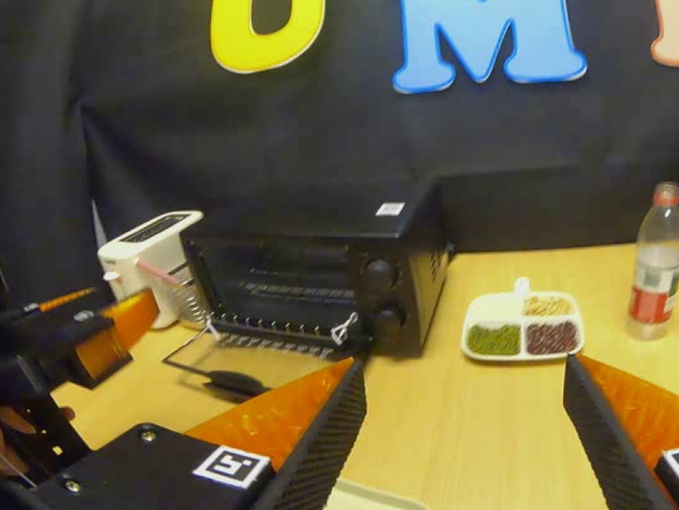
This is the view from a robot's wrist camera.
Q: For this image, determine the depth of the spot at (235, 150).
(A) 83 centimeters
(B) 22 centimeters
(C) 34 centimeters
(D) 53 centimeters
A: A
Q: Given the spot at (196, 30) and the spot at (230, 338), return the one closer to the camera.
(A) the spot at (196, 30)
(B) the spot at (230, 338)
A: B
Q: What's the distance to the spot at (589, 13) from the camera position?
(A) 88 centimeters
(B) 46 centimeters
A: B
Q: Along the viewing direction, how far away is the spot at (364, 175)?
(A) 106 centimeters
(B) 151 centimeters
(C) 74 centimeters
A: C
Q: what depth is the spot at (195, 39) at
(A) 47 centimeters
(B) 76 centimeters
A: B
Q: what depth is the spot at (414, 44) at
(A) 87 centimeters
(B) 60 centimeters
A: B
Q: What's the length of the vector from the spot at (589, 13) to the spot at (230, 338)?
(A) 82 centimeters
(B) 176 centimeters
A: A
